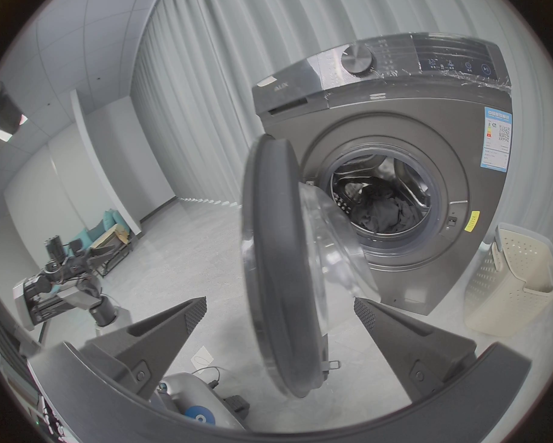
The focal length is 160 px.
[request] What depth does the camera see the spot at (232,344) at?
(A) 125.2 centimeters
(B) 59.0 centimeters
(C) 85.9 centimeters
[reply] (B)
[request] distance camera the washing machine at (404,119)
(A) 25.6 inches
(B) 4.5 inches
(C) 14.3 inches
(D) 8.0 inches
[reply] (D)
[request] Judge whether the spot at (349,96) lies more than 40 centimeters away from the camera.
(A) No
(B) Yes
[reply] (A)
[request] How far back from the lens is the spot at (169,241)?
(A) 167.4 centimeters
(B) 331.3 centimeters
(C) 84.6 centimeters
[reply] (A)
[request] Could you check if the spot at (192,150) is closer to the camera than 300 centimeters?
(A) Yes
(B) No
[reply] (A)
